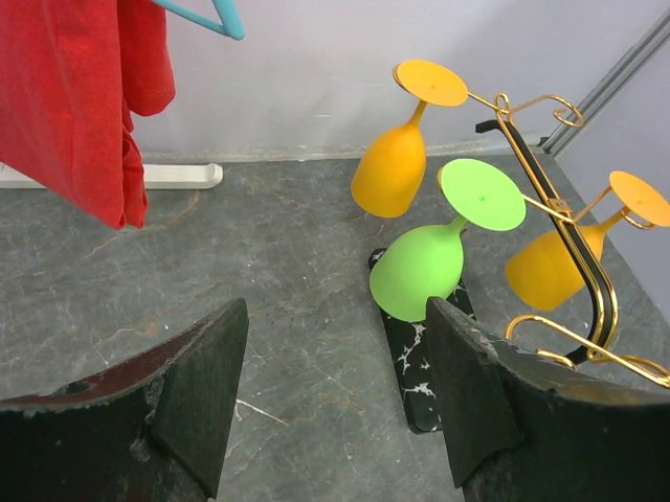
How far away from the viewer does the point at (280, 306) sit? 54.9 centimeters
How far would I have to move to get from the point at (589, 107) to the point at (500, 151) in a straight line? 19.8 centimeters
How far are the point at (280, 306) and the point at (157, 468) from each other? 47.8 centimeters
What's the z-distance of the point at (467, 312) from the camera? 59.9 centimeters
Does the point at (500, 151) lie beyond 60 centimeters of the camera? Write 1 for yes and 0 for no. 1
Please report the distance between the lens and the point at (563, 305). 68.1 centimeters
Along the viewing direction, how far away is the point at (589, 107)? 84.0 centimeters
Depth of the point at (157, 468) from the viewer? 7.4 centimeters
